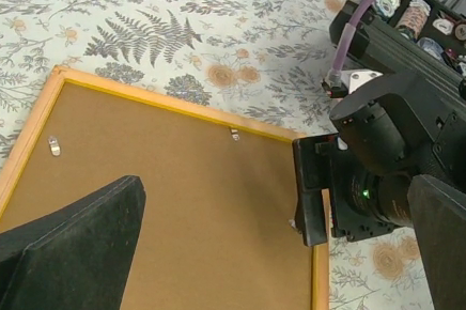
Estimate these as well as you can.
[request] Find the left/right offset of the brown board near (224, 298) relative to the tips of the gripper.
a: right: 5.7 centimeters b: left: 5.7 centimeters
[reply] b: left: 5.7 centimeters
[request] How far should the end effector advance along its axis to be level with the brown board?
a: 12.3 centimeters b: 7.3 centimeters c: 34.6 centimeters d: 20.6 centimeters
[reply] b: 7.3 centimeters
